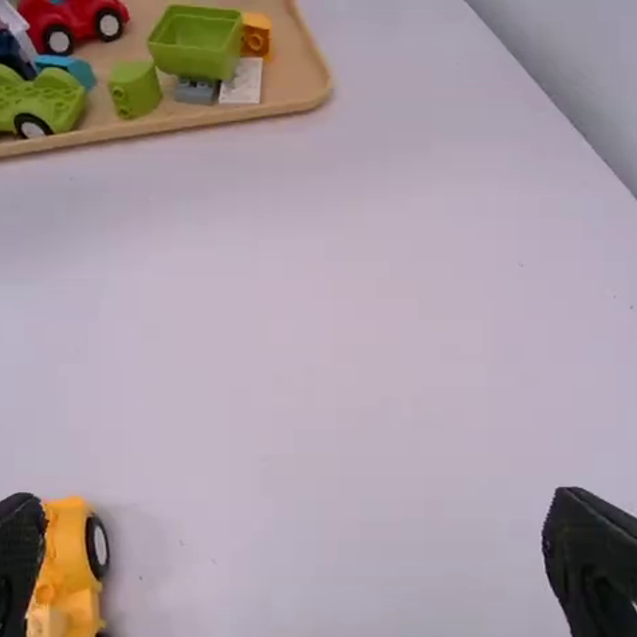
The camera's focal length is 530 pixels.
**Question:** quick check: the green car at pixel (19, 101) left or right of the tool tip
**Answer:** left

**Question:** In the direction the gripper is pointing, how far off is the green car at pixel (19, 101)? [mm]
**Answer:** 357

